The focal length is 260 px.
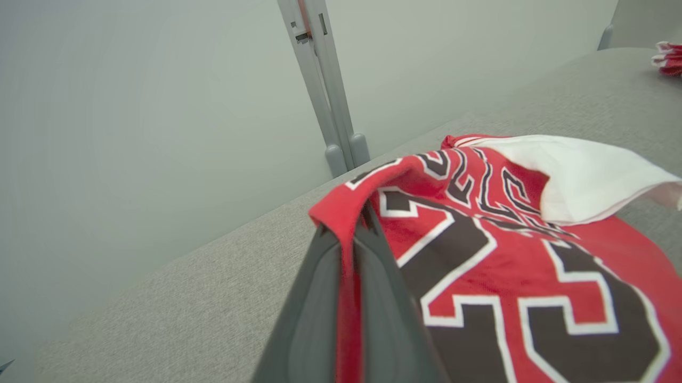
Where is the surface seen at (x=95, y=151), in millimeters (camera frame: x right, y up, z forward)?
(-422, 54, 426)

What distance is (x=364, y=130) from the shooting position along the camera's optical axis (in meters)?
0.633

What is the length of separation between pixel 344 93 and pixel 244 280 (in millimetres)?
436

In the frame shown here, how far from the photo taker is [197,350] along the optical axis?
0.204m

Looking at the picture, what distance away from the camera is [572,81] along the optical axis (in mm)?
392

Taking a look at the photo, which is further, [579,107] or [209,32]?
[209,32]

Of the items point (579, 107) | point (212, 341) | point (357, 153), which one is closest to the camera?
point (212, 341)

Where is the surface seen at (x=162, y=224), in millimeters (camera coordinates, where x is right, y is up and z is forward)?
(-386, -91, 549)

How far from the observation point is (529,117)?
34.0cm

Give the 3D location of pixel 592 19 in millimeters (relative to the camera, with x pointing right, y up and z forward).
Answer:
(772, 502, 743)

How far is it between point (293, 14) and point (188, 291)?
44.2cm

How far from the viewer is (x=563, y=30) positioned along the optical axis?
2.356ft

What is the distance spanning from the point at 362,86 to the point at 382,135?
14.4 centimetres

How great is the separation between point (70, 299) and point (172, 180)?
397mm

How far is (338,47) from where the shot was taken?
498 millimetres

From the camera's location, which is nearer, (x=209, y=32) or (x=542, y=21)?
(x=209, y=32)

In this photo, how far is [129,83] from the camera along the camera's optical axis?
39.4 cm

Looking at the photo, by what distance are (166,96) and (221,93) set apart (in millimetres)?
88

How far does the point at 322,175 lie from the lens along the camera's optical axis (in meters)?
0.650

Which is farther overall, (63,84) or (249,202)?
(249,202)

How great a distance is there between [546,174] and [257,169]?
51.1 centimetres

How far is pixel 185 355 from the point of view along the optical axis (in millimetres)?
203

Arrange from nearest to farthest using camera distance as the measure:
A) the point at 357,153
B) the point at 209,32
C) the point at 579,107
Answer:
the point at 579,107, the point at 209,32, the point at 357,153
